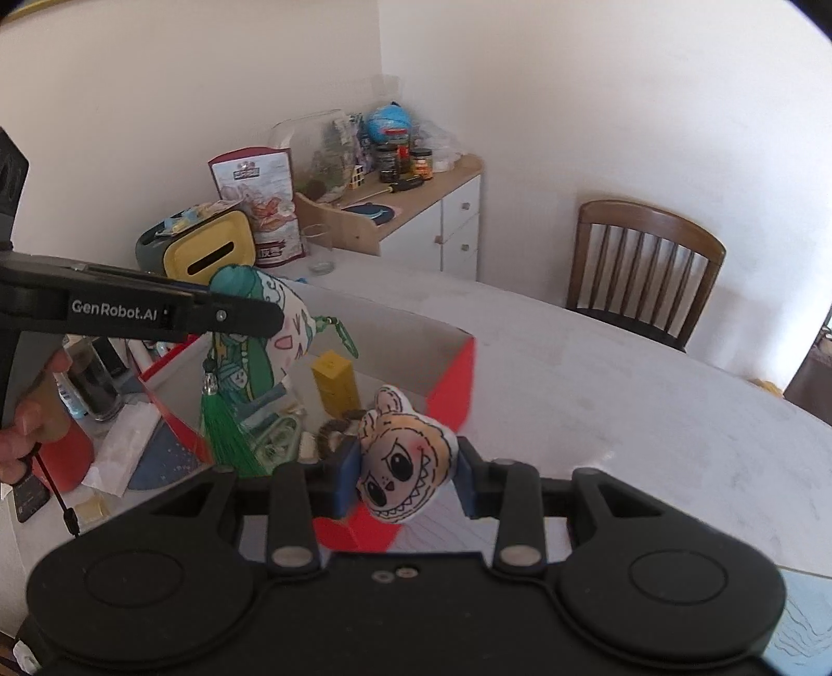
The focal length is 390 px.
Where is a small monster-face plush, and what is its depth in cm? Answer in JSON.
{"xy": [408, 451], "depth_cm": 12.7}
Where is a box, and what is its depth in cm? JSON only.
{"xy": [414, 353], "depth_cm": 40.4}
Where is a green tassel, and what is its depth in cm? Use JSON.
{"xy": [229, 442], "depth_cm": 21.0}
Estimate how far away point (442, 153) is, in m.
1.001
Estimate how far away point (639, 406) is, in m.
0.409
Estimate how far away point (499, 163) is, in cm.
106.1
